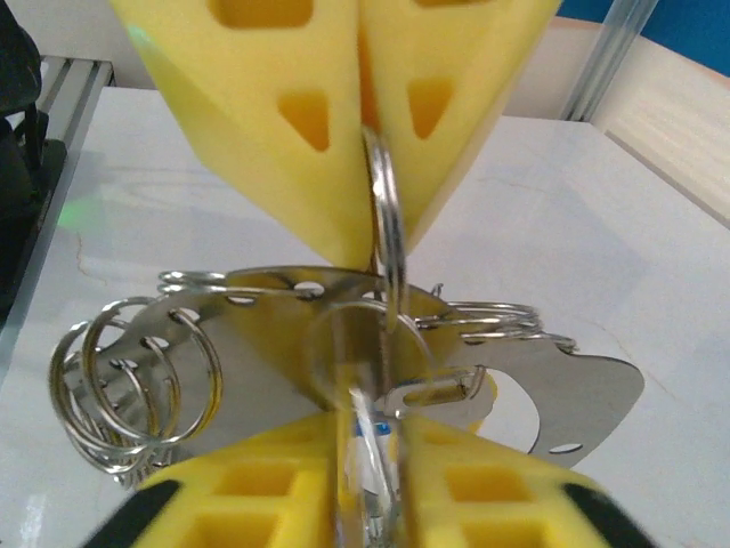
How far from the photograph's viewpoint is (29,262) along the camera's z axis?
30.0 centimetres

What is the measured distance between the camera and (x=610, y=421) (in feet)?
0.40

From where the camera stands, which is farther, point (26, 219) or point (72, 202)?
point (72, 202)

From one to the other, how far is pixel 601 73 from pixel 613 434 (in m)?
0.65

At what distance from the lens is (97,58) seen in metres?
0.54

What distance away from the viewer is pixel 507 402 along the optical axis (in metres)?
0.29

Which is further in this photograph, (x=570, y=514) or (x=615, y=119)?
(x=615, y=119)

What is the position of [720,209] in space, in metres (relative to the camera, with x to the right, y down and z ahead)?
(0.461, -0.083, 0.571)

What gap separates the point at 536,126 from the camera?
0.67 metres

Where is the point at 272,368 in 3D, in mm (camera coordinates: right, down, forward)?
(-19, 19, 92)

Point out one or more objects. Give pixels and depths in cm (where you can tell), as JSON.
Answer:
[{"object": "silver key", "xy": [372, 438]}, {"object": "flat silver plate", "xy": [582, 394], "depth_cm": 11.3}]

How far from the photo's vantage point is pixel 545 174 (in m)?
0.55

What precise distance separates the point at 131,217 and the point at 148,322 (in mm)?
302

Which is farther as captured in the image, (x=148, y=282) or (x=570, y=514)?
(x=148, y=282)

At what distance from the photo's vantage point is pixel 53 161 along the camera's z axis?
376 mm

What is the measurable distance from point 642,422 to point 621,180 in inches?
15.18

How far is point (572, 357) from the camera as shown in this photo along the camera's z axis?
0.342 ft

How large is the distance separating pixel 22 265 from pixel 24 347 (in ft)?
0.23
